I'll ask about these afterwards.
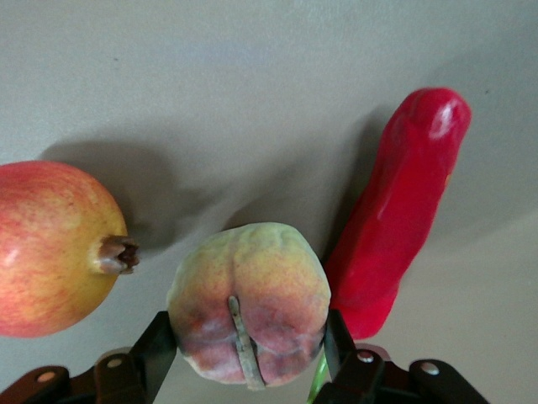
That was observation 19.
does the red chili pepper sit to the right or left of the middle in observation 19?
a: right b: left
a: right
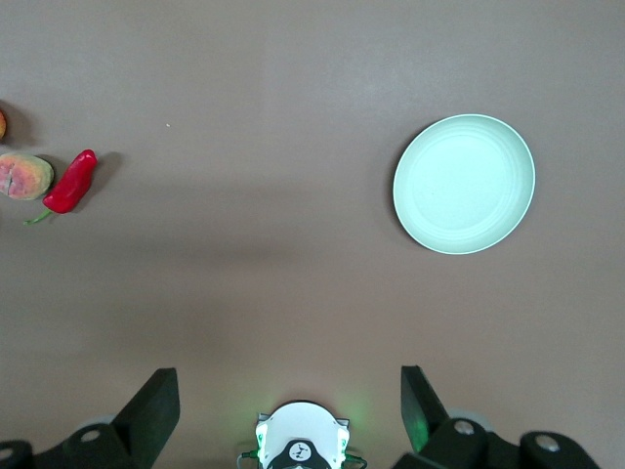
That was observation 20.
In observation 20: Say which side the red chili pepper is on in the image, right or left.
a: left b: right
a: left
